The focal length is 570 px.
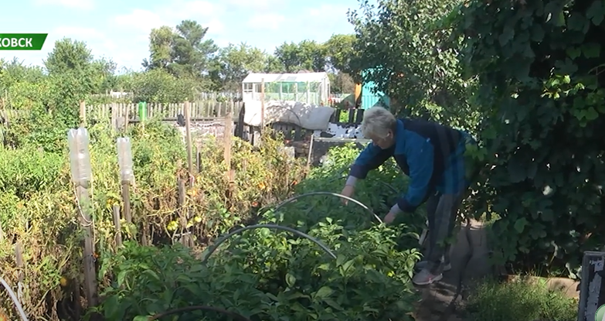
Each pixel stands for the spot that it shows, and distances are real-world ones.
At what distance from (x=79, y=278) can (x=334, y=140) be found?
6714 millimetres

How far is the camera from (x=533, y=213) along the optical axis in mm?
3506

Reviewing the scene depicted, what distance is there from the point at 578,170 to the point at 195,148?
17.0ft

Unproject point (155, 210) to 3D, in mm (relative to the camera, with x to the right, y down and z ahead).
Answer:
(-1355, 464, 5274)

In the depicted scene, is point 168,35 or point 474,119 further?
point 168,35

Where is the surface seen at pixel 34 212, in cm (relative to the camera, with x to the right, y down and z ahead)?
(-210, 41, 446)

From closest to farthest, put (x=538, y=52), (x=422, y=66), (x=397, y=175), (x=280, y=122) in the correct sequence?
(x=538, y=52) → (x=397, y=175) → (x=422, y=66) → (x=280, y=122)

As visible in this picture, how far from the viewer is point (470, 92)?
15.5 feet

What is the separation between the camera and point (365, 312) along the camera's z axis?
2.44 m

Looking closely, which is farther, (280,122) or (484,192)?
(280,122)

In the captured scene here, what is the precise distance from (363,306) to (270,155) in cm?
540

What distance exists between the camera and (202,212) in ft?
18.0

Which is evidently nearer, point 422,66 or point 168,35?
point 422,66

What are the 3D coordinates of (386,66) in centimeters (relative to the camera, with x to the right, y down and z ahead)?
(120, -134, 817)

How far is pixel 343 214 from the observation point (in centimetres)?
403

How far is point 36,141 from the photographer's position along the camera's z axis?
12.1 m

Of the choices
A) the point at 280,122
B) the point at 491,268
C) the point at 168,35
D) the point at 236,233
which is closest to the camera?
the point at 236,233

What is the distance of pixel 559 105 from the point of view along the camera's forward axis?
337 cm

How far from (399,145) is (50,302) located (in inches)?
99.4

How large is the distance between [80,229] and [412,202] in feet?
7.52

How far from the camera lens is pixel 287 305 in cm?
227

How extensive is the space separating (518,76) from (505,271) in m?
1.44

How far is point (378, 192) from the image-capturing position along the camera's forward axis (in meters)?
4.83
